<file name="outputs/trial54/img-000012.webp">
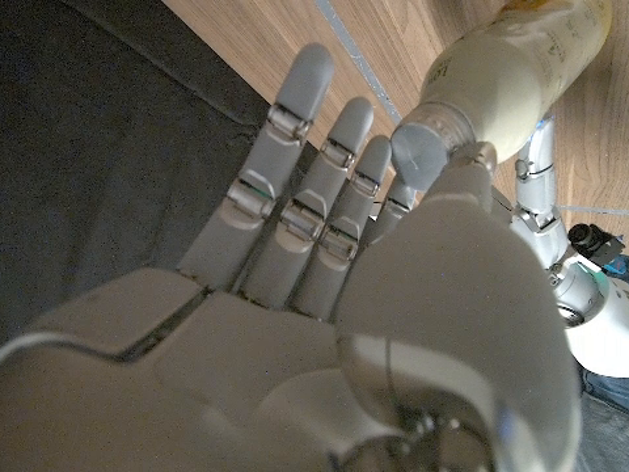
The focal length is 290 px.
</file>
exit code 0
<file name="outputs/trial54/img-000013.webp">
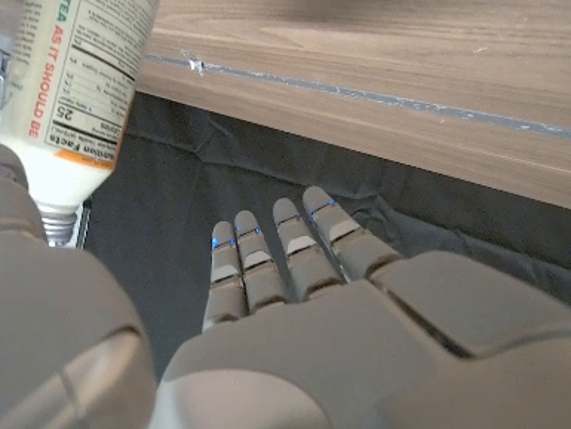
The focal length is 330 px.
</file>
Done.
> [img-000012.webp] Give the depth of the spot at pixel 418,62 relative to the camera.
That's 15.5 inches.
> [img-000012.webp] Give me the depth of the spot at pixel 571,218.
Its depth is about 23.3 inches.
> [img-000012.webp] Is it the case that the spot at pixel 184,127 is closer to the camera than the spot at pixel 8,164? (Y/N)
N
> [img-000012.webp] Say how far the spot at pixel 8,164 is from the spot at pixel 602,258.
I'd say 26.3 inches.
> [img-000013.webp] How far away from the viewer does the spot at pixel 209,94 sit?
Roughly 22.3 inches from the viewpoint.
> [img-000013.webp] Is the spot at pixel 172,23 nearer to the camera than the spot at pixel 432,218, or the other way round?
The spot at pixel 172,23 is in front.
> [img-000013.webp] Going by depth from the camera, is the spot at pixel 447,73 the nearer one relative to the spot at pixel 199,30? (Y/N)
Y
